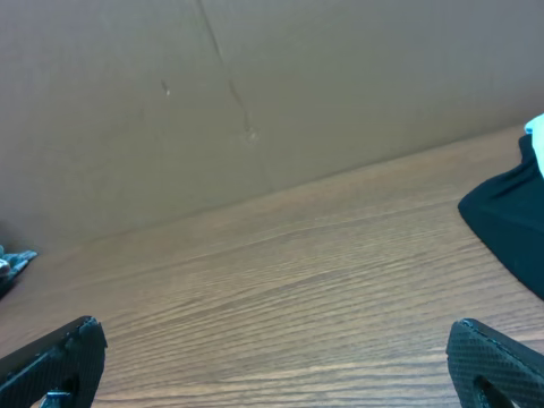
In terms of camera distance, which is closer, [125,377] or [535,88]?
[125,377]

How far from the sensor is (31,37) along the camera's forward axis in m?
0.539

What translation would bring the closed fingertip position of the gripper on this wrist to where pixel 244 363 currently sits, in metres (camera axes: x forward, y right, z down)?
(0.239, -0.026, 0.110)

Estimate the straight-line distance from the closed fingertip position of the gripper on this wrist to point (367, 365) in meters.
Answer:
0.227

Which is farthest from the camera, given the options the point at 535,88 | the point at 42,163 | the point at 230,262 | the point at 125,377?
the point at 42,163

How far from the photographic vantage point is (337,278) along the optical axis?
1.288 ft

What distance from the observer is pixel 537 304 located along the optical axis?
0.282 metres

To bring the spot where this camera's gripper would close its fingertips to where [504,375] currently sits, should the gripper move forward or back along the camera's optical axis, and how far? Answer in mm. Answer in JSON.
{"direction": "back", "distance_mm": 22}

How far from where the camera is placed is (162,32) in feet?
1.724

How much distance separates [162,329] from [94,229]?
1.305 ft

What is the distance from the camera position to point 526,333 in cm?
26.4

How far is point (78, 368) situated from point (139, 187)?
2.034ft

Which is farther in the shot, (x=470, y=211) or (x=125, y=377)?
(x=470, y=211)

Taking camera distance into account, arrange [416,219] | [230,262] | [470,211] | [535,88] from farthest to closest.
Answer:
[535,88] → [230,262] → [416,219] → [470,211]

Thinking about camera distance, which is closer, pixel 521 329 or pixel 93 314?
pixel 521 329

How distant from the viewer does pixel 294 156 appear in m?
0.615

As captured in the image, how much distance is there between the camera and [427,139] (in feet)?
1.919

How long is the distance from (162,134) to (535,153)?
0.532 m

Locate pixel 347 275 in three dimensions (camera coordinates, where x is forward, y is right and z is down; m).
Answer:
(0.389, 0.080, 0.076)

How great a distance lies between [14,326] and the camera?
1.793 feet

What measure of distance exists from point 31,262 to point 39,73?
1.329 feet

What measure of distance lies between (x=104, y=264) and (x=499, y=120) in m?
0.682

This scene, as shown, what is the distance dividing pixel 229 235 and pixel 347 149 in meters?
0.236

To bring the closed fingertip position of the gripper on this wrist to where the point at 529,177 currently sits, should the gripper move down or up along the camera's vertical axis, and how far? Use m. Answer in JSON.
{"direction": "up", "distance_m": 0.065}

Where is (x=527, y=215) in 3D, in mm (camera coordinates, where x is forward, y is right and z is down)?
(357, 252, 12)

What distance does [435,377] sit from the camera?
0.854 feet

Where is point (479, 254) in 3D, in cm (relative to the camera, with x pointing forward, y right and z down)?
(34.9, 20.0, 4.8)
